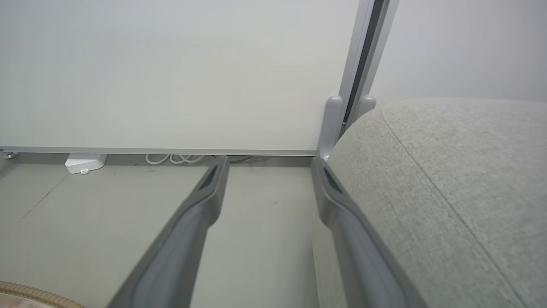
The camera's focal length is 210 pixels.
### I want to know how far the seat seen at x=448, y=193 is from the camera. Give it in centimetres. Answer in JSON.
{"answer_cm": 12.9}

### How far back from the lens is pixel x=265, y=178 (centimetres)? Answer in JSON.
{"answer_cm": 61.7}

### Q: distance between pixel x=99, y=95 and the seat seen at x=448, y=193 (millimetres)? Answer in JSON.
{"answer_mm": 642}

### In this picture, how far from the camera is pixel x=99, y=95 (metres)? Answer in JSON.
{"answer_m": 0.474}

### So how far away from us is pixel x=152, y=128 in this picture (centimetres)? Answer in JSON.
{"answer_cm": 53.4}

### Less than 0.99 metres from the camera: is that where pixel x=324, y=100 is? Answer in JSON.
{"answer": true}

